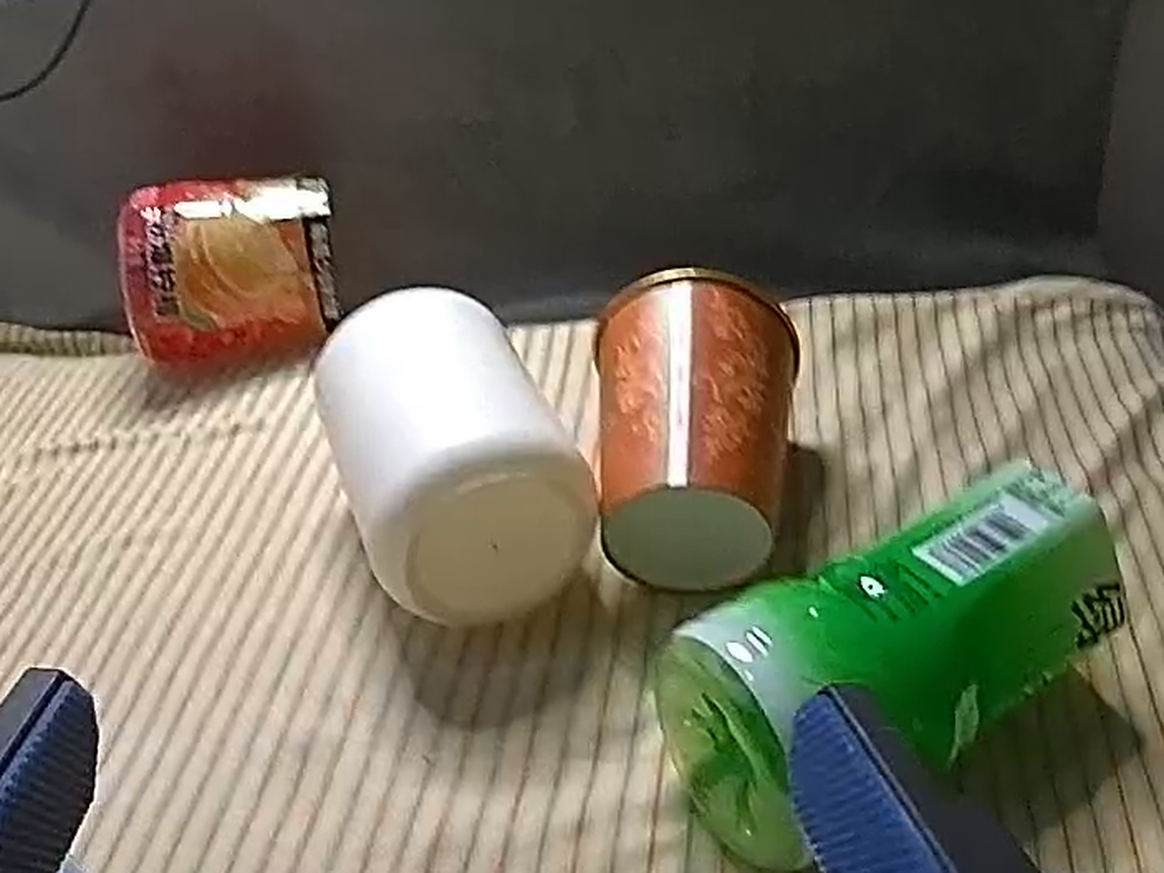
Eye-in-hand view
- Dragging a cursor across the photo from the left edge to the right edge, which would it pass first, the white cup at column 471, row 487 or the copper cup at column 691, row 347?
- the white cup
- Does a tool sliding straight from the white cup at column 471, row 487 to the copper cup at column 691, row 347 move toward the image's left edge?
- no
